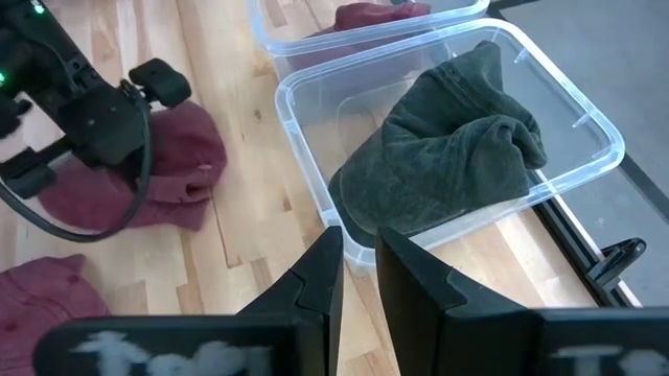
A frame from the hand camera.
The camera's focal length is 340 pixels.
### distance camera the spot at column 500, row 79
28.9 centimeters

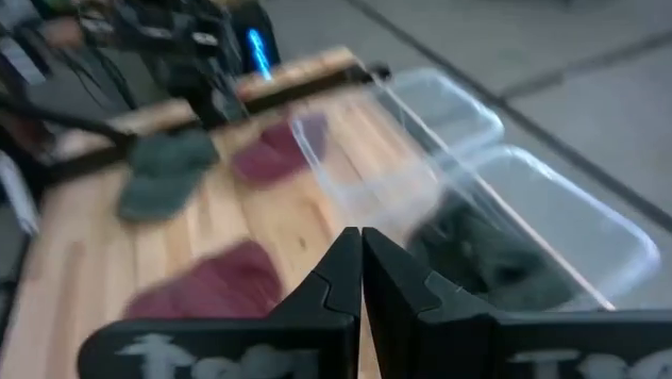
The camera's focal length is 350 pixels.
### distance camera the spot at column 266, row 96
82.1 centimeters

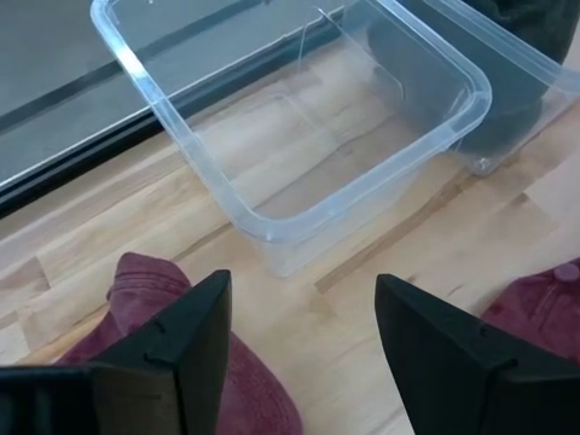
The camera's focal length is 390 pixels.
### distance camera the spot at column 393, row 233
37.4 centimeters

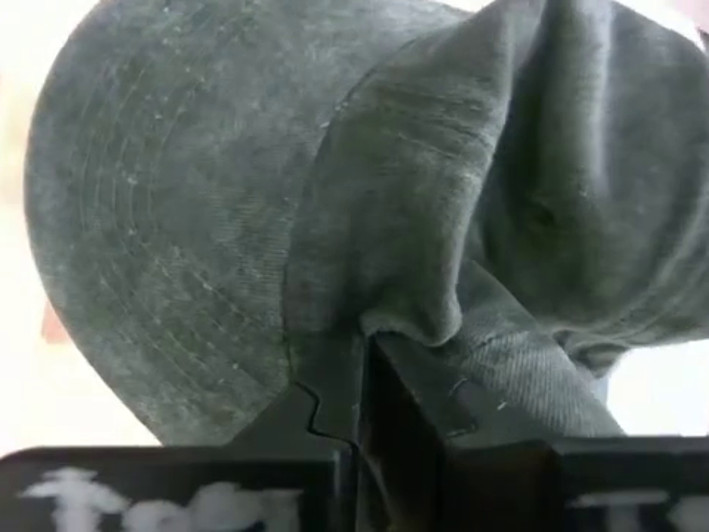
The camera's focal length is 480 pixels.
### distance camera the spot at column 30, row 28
22.1 centimeters

